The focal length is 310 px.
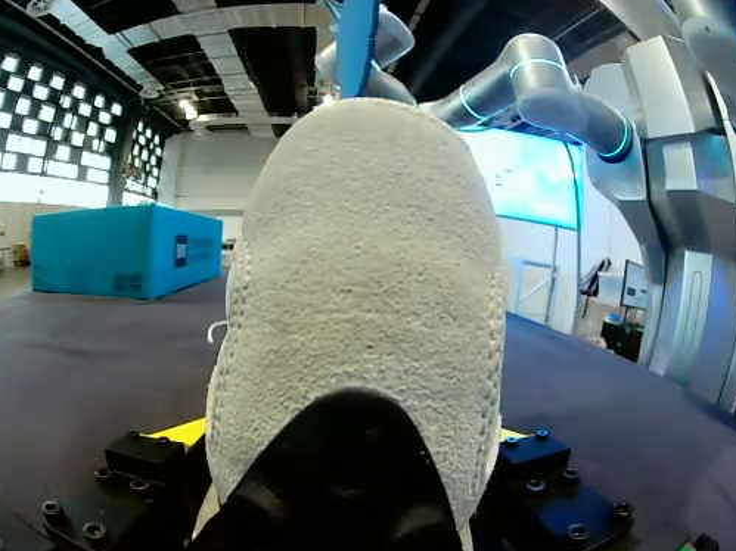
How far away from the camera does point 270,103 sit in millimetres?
5595

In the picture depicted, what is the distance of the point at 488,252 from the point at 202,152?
7.26m

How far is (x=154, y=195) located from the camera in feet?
18.09

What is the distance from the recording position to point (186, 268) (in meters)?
0.49

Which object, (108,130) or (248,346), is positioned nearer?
(248,346)

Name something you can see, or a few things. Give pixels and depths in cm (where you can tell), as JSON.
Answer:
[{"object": "insole", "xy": [357, 0]}, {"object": "white shoe", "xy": [365, 324], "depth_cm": 5.8}]

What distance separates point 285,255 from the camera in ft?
0.20

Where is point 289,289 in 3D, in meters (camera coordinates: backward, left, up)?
(-0.060, 0.015, -0.003)

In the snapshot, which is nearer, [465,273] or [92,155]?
[465,273]

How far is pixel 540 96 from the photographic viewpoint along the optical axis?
0.41m

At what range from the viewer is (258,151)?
6.05 meters

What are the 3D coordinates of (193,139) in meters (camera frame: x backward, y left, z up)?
(-5.680, 3.753, 3.140)

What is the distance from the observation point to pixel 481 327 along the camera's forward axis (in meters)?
0.06

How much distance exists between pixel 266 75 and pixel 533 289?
534.1cm

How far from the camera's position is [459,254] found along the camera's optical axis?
0.07 m

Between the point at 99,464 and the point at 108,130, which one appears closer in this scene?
the point at 99,464

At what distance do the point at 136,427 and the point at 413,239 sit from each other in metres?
0.15

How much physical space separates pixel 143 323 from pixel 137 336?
0.156 feet
